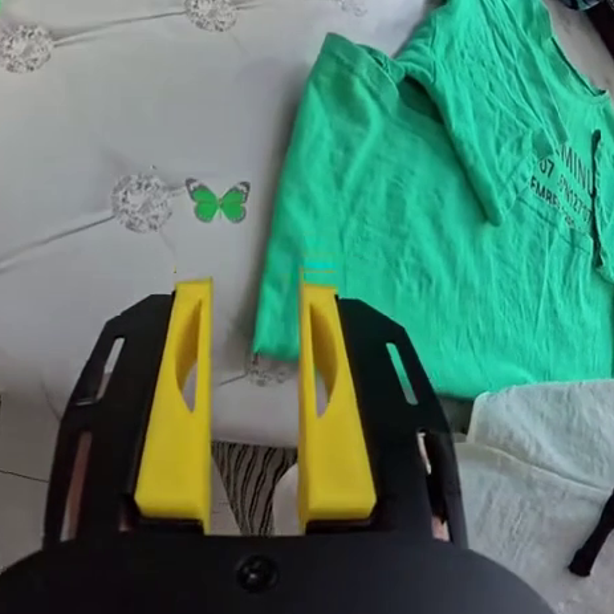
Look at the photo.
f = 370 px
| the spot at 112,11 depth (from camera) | 17 cm |
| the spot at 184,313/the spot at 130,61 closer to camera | the spot at 184,313 |
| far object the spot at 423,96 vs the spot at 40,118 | the spot at 423,96 |
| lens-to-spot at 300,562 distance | 5 cm |
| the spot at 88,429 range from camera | 7 cm |
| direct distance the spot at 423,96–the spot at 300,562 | 32 cm |
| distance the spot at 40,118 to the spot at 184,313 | 17 cm |
